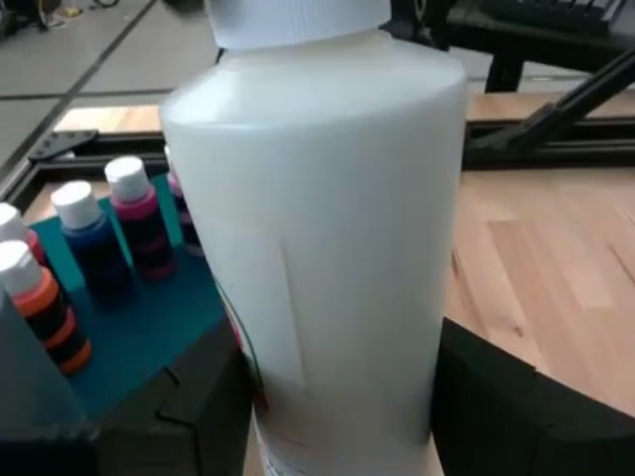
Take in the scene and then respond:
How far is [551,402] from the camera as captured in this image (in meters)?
0.066

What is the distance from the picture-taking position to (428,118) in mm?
63

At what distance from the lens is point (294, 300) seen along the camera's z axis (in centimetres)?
7.1

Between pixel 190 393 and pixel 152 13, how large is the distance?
4.321 m

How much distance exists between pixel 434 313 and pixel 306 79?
0.045m

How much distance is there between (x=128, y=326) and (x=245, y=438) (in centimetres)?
29.5

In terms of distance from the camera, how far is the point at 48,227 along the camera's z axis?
13.46 inches

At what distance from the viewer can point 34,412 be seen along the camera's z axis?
212 millimetres

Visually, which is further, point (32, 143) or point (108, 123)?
point (32, 143)

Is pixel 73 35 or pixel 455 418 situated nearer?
pixel 455 418

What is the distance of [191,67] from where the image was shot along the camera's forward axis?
2.913 meters

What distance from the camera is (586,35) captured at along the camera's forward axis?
0.615 m

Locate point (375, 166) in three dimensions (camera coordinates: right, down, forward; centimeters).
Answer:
(0.7, -0.9, 6.2)

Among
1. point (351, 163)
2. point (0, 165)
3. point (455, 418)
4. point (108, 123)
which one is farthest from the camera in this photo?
point (0, 165)

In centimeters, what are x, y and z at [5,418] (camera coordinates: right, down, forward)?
(-14.0, 8.1, 20.1)

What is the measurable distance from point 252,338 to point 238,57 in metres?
0.044

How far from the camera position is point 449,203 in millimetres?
74

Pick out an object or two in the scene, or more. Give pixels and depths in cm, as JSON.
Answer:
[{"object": "tray", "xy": [163, 323], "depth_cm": 35.1}]
